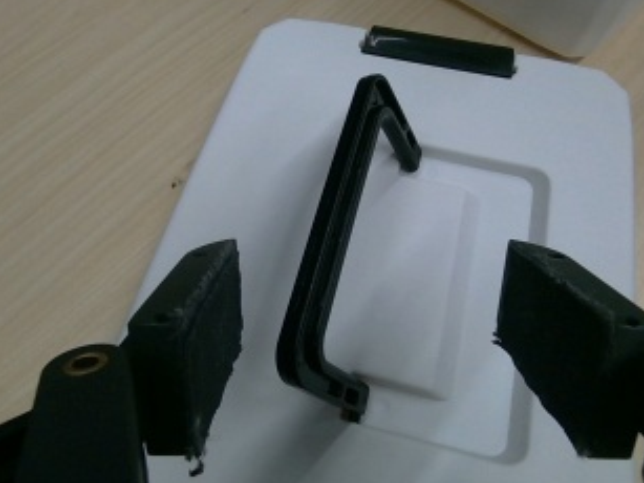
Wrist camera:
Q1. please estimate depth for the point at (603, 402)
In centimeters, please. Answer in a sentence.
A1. Looking through the camera, the point at (603, 402) is about 7.2 centimeters away.

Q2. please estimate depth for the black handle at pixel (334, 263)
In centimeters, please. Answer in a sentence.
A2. Looking through the camera, the black handle at pixel (334, 263) is about 13.0 centimeters away.

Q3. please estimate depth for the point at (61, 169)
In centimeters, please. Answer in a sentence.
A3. Looking through the camera, the point at (61, 169) is about 22.6 centimeters away.

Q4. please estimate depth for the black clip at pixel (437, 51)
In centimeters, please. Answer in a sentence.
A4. Looking through the camera, the black clip at pixel (437, 51) is about 20.5 centimeters away.

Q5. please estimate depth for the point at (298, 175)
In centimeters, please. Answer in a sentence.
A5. Looking through the camera, the point at (298, 175) is about 18.8 centimeters away.

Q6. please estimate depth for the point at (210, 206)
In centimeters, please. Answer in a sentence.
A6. Looking through the camera, the point at (210, 206) is about 18.5 centimeters away.

